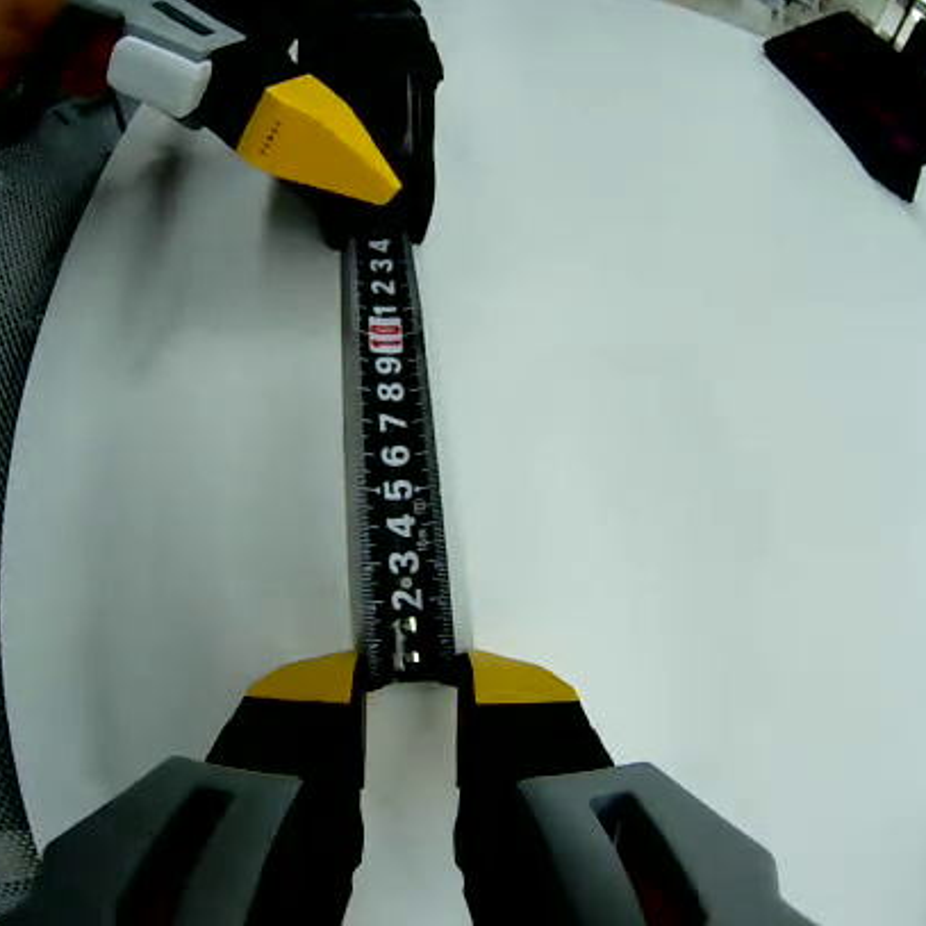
Is the width of the tape measure above 0.01 metres? Answer in JSON. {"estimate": true}
How far does the tape measure lie from the point of view of this shot? Report lengths in m. Answer in JSON. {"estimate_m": 0.117}
